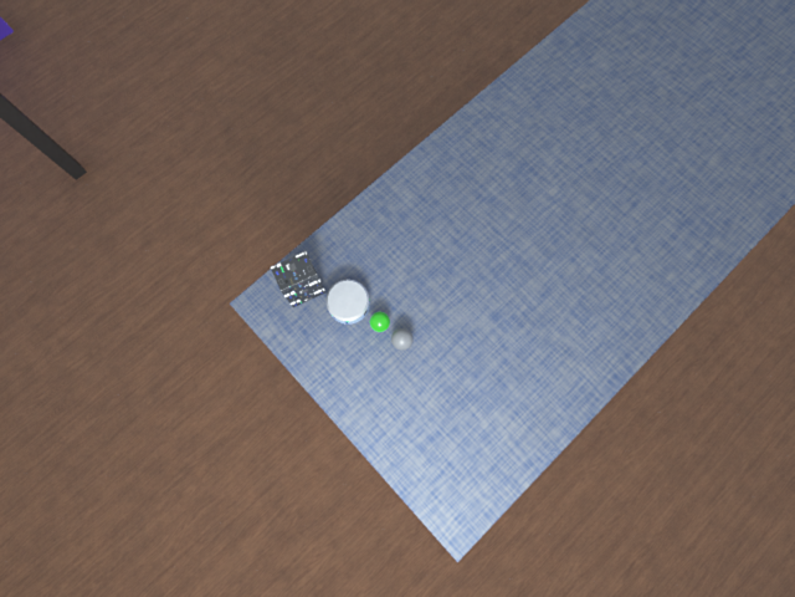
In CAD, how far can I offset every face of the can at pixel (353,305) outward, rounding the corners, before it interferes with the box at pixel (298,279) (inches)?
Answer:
0.4 in.
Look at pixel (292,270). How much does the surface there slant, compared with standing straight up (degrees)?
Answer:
90 deg.
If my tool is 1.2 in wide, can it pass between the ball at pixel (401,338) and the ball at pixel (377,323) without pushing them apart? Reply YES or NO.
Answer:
NO.
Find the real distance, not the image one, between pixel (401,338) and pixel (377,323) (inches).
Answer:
2.2 in.
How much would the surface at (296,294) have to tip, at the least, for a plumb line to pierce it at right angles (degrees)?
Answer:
90 deg.
